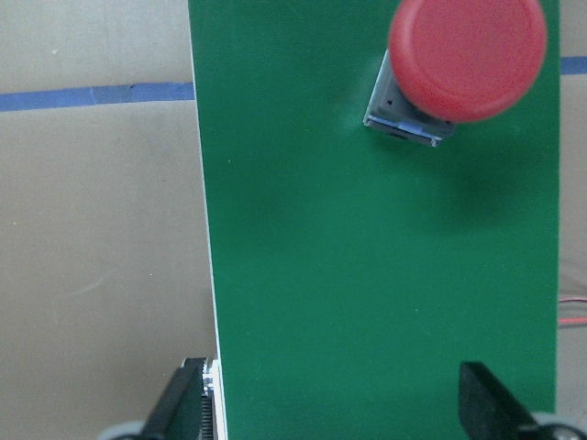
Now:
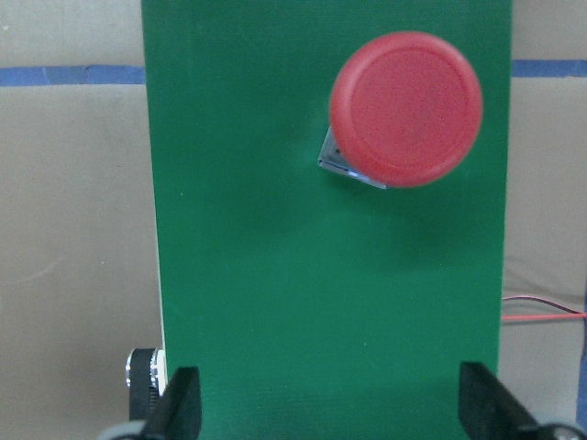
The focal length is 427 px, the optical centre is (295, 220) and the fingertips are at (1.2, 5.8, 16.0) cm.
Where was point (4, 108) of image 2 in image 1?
[54, 129]
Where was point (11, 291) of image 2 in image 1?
[65, 303]
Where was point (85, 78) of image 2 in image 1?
[130, 96]
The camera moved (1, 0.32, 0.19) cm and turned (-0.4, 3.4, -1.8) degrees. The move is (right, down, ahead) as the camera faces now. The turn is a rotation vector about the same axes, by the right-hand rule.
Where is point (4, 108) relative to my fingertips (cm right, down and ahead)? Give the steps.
Same point in image 1: (54, 129)
Lens distortion: small, but the parallax is too slight for a reliable depth
Depth by eye ≈ 23.8 cm
Right of the camera ≈ -16.4 cm
Down from the camera ≈ -6.3 cm
From the fingertips = (right, down, depth) - fingertips = (-16.4, -6.3, 23.8) - (1.2, 5.8, 16.0) = (-17.6, -12.1, 7.8) cm
Would closing now pinch that exact spot? no
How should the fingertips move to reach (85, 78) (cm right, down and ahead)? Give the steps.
Same point in image 1: (130, 96)
Lens distortion: small
Without the rotation = (130, 96) rotated by (0.4, -3.4, 1.8) degrees = (104, 84)
Shift in x = 104 - 85 = 19 px
Pixels from centre = 104 - 295 = -191 px
Depth = (focal length × move right - pixels from centre × move ahead) / shift = (427 × 1 - (-191) × 0.19) / 19 = (427 - (-36.29)) / 19 = 463.29 / 19 = 24.4 cm
Right of the camera = (x - centre x) × depth / focal length = (85 - 295) × 24.4 / 427 = -12.0 cm
Down from the camera = (y - centre y) × depth / focal length = (78 - 220) × 24.4 / 427 = -8.1 cm
From the fingertips = (right, down, depth) - fingertips = (-12.0, -8.1, 24.4) - (1.2, 5.8, 16.0) = (-13.2, -13.9, 8.4) cm
Would closing now pinch that exact spot? no
